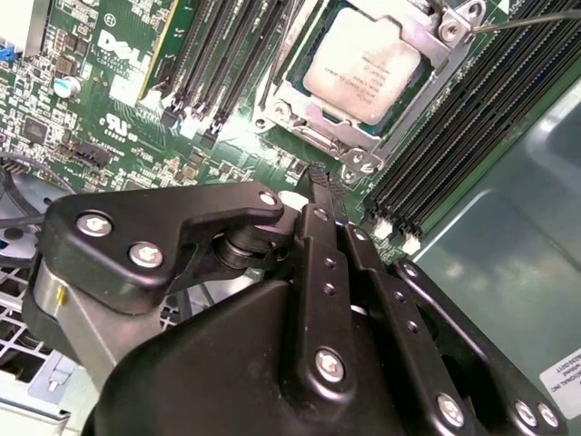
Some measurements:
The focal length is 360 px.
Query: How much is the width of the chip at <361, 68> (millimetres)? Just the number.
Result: 44
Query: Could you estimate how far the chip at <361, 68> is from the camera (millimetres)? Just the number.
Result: 164
